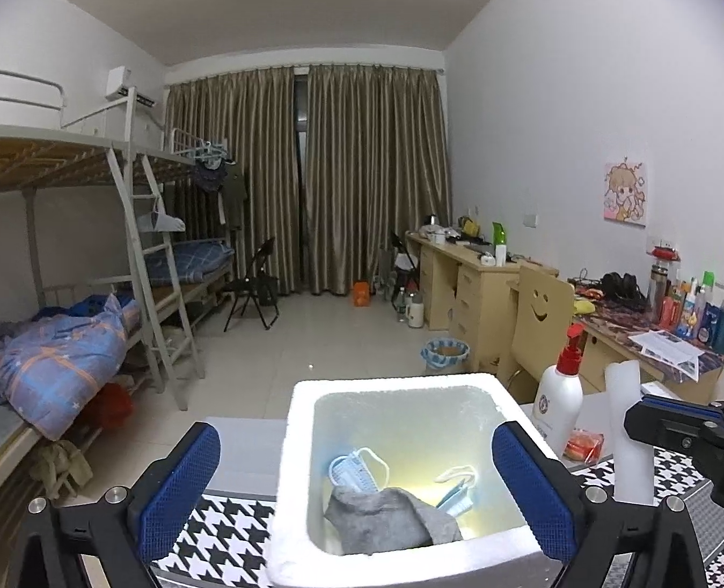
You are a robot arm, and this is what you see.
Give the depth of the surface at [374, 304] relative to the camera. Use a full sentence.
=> The z-distance from the camera to the surface at [374, 304] is 135.4 in.
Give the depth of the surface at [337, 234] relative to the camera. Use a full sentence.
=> The z-distance from the camera to the surface at [337, 234] is 143.4 in.
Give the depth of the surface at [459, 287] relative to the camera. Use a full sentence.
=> The z-distance from the camera to the surface at [459, 287] is 82.3 in.
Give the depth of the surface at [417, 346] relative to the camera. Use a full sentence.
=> The z-distance from the camera to the surface at [417, 346] is 97.3 in.
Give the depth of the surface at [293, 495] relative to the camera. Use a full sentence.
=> The z-distance from the camera to the surface at [293, 495] is 5.8 in.
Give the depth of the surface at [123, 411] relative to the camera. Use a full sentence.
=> The z-distance from the camera to the surface at [123, 411] is 49.7 in.
